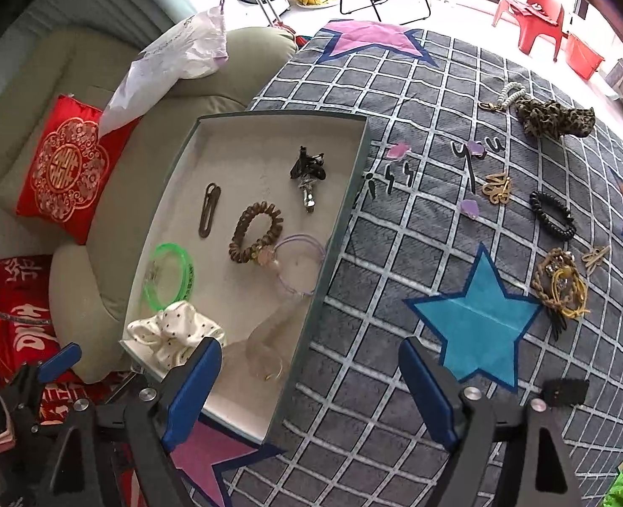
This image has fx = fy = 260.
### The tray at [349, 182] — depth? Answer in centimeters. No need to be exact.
20 centimeters or so.

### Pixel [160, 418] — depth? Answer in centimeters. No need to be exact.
6 centimeters or so.

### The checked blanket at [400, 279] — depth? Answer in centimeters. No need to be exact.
20 centimeters or so.

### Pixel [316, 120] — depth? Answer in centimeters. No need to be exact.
23 centimeters or so.

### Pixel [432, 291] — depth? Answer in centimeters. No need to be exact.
19 centimeters or so.

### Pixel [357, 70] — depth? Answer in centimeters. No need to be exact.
27 centimeters or so.

